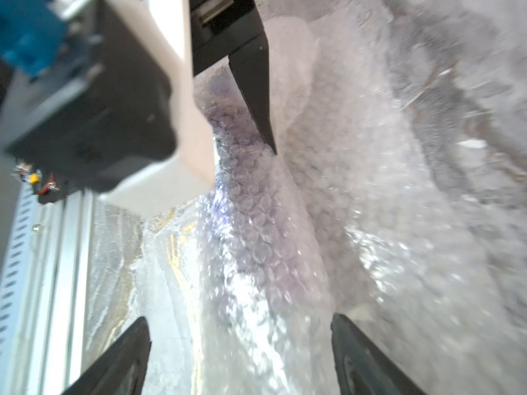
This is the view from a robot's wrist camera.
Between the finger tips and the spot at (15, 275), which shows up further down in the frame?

the finger tips

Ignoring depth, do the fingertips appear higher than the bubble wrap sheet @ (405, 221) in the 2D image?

no

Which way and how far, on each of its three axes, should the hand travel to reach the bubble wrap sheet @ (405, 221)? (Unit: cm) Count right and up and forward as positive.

(+10.6, +0.9, +6.5)

